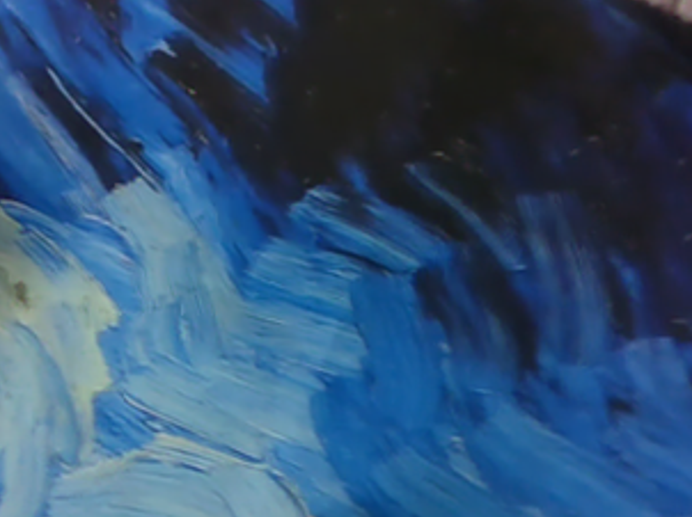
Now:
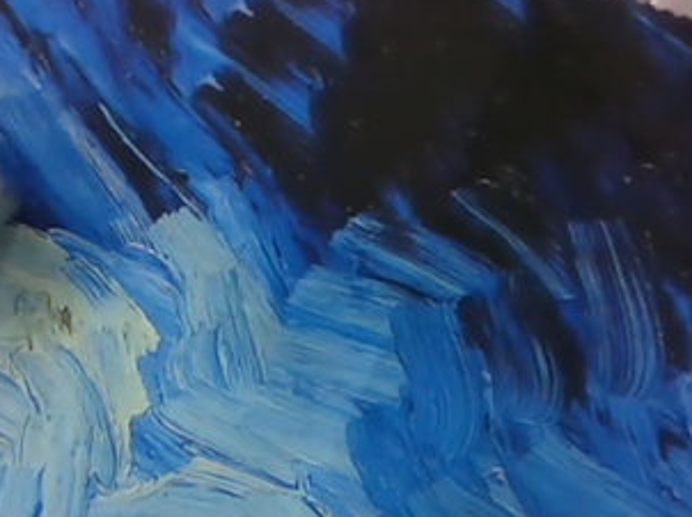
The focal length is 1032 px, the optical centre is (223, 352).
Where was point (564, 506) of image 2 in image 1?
[519, 472]
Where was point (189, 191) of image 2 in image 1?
[143, 160]
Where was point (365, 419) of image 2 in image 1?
[327, 392]
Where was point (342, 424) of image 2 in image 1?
[305, 397]
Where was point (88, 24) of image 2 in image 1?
out of view
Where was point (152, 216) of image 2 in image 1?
[106, 186]
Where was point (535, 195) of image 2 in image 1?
[489, 167]
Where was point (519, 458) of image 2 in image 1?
[476, 427]
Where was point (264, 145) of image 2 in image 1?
[221, 116]
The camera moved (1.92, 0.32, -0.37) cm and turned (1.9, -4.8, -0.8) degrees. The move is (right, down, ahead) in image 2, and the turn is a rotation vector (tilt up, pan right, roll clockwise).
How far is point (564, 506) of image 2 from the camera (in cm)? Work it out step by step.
In image 1: (519, 472)
Lens distortion: small
Corrected for the turn = (519, 472) rotated by (-1.9, 4.8, 0.8) degrees = (615, 516)
Parallax in x = 615 - 564 = 51 px
Pixels from centre = 615 - 223 = 392 px
Depth = (focal length * move right - pixels from centre * move ahead) / parallax = (1032 * 1.92 - 392 * (-0.37)) / 51 = (1981.44 - (-145.04)) / 51 = 2126.48 / 51 = 41.7 cm
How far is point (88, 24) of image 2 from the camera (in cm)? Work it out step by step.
In image 1: out of view, so can't triangulate
Estimated depth ≈ 43.9 cm
